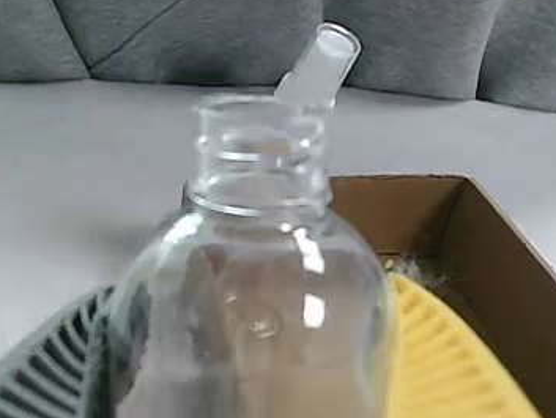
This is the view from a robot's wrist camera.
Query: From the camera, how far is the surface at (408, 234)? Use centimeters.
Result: 40.5
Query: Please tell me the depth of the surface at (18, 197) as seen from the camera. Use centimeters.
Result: 39.6
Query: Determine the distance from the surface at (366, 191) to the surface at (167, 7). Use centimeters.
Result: 18.7
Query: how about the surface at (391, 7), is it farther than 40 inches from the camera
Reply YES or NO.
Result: NO.
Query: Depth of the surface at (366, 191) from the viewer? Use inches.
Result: 15.0
